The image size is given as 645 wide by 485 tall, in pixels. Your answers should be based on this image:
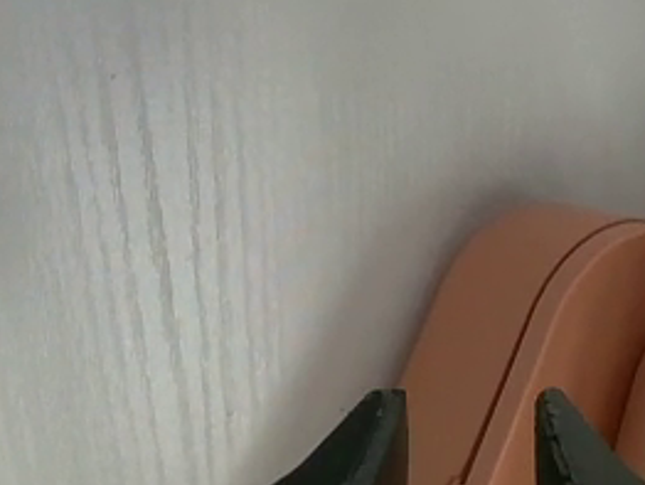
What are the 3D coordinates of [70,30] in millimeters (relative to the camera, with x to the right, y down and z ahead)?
(-52, -44, 211)

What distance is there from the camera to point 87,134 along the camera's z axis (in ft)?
0.71

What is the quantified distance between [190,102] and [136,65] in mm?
15

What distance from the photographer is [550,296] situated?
0.734 feet

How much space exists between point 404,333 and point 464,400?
0.04 metres

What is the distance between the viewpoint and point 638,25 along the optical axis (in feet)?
0.97

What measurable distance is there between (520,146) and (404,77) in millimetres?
46

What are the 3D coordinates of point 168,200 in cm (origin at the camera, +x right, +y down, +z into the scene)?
(-3.5, -0.9, 22.8)

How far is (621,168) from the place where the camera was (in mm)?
303

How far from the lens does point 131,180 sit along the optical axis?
0.732ft

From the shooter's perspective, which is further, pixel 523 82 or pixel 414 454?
pixel 523 82

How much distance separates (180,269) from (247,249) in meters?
0.02

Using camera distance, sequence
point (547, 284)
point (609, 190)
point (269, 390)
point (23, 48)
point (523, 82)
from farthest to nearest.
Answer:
point (609, 190)
point (523, 82)
point (269, 390)
point (547, 284)
point (23, 48)

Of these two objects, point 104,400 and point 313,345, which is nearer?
point 104,400

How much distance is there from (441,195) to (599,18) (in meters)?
0.08

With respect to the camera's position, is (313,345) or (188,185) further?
(313,345)

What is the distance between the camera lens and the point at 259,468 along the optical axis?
0.834 feet

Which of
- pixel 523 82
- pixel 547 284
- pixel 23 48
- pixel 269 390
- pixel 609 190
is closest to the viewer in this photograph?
pixel 23 48

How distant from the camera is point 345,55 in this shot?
24.5 centimetres

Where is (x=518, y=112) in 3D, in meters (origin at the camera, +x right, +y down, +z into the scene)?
(0.057, -0.038, 0.276)

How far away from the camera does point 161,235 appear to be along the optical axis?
9.03 inches

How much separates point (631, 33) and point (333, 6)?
108mm

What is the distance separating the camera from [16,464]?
0.22 m
